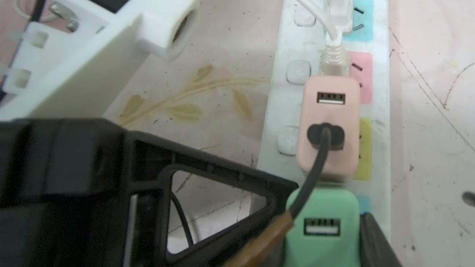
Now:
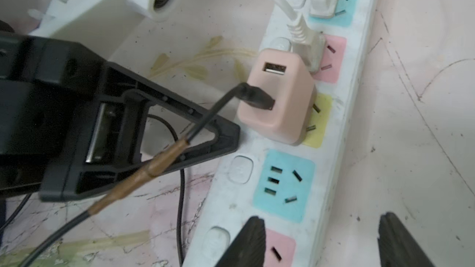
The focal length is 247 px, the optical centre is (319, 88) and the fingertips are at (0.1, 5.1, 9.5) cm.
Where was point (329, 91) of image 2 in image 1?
[366, 114]
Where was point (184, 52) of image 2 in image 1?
[164, 91]
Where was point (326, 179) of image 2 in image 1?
[385, 214]
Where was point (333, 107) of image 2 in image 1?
[375, 130]
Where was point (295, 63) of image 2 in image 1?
[355, 89]
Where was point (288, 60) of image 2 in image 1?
[346, 86]
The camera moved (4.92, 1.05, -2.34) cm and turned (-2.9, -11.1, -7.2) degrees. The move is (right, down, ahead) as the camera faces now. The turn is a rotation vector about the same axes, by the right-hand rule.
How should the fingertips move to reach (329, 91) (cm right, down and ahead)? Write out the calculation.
Match in image 1: (366, 114)
Lens distortion: small
Without the rotation = (366, 114) rotated by (2.9, 11.1, 7.2) degrees = (415, 112)
Parallax in x = 415 - 329 = 86 px
Pixels from centre = 415 - 319 = 96 px
Depth = (focal length * move right - pixels from centre * move ahead) / parallax = (247 * 4.92 - 96 * (-2.34)) / 86 = (1215.24 - (-224.64)) / 86 = 1439.88 / 86 = 16.7 cm
Right of the camera = (x - centre x) * depth / focal length = (329 - 319) * 16.7 / 247 = 0.7 cm
Down from the camera = (y - centre y) * depth / focal length = (91 - 88) * 16.7 / 247 = 0.2 cm
Offset = (right, down, depth) - fingertips = (0.7, 0.2, 16.7) - (0.1, 5.1, 9.5) = (0.6, -4.9, 7.2) cm
Would closing now pinch that exact spot? no
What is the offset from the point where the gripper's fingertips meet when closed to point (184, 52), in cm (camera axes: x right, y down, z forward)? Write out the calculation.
Match in image 1: (164, 91)
Lens distortion: small
Without the rotation = (164, 91) rotated by (2.9, 11.1, 7.2) degrees = (225, 64)
Parallax in x = 225 - 184 = 41 px
Pixels from centre = 225 - 319 = -94 px
Depth = (focal length * move right - pixels from centre * move ahead) / parallax = (247 * 4.92 - (-94) * (-2.34)) / 41 = (1215.24 - 219.96) / 41 = 995.28 / 41 = 24.3 cm
Right of the camera ≈ -13.2 cm
Down from the camera ≈ -3.2 cm
Offset = (right, down, depth) - fingertips = (-13.2, -3.2, 24.3) - (0.1, 5.1, 9.5) = (-13.3, -8.3, 14.8) cm
Would closing now pinch that exact spot? no
